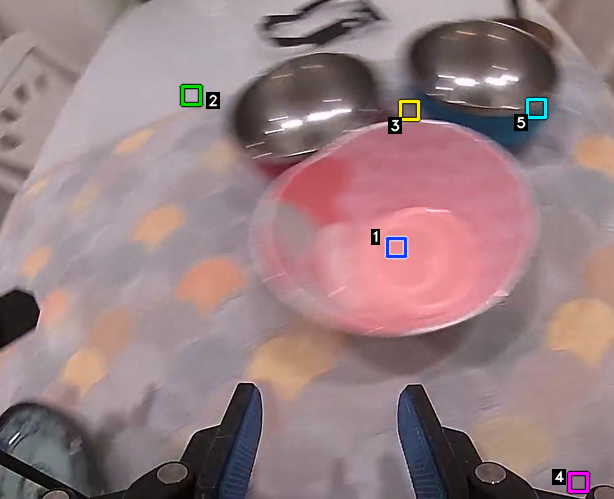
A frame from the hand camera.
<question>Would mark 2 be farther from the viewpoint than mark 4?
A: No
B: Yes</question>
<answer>B</answer>
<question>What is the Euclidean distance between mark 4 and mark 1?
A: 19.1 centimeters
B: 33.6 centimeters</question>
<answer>A</answer>
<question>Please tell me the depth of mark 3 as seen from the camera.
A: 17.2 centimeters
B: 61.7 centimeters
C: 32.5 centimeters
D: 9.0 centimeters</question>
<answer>C</answer>
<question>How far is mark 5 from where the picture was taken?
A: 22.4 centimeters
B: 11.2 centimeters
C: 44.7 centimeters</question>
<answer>A</answer>
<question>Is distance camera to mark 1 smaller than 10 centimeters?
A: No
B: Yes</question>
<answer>A</answer>
